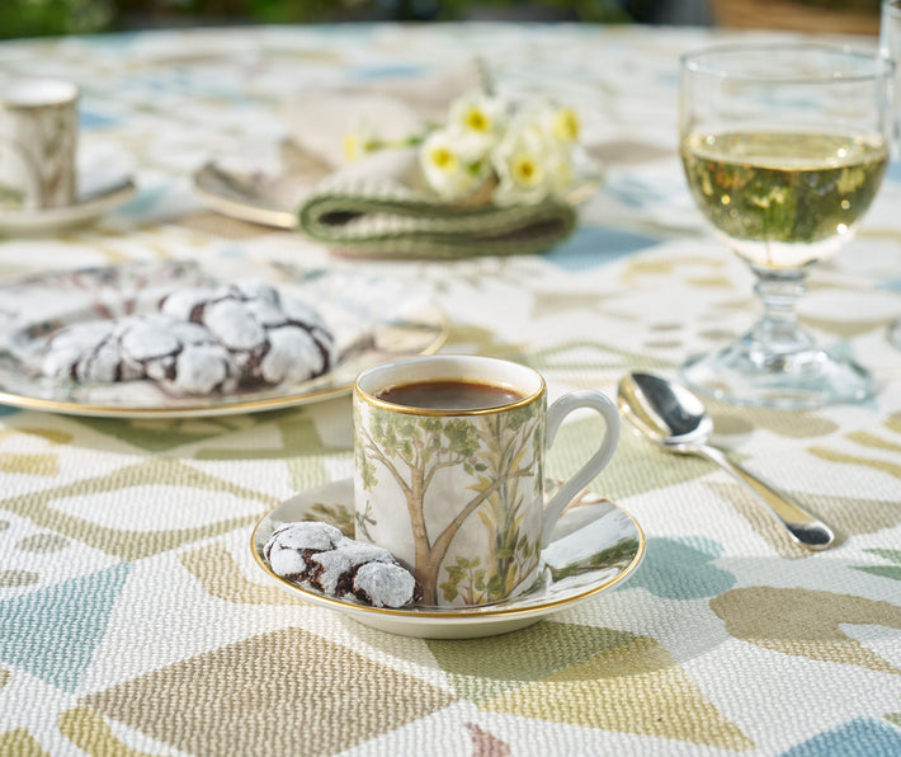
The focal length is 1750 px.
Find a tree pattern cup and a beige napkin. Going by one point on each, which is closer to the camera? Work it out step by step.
Tree pattern cup: pixel (463, 473), depth ≈ 51.2 cm
Beige napkin: pixel (397, 183), depth ≈ 87.1 cm
Compare the depths: 51.2 < 87.1
Answer: tree pattern cup
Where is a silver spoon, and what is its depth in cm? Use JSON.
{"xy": [693, 436], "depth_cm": 63.4}
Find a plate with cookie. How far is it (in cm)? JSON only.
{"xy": [391, 586], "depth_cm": 50.6}
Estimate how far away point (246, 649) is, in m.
0.509
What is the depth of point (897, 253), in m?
0.877
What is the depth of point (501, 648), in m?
0.510
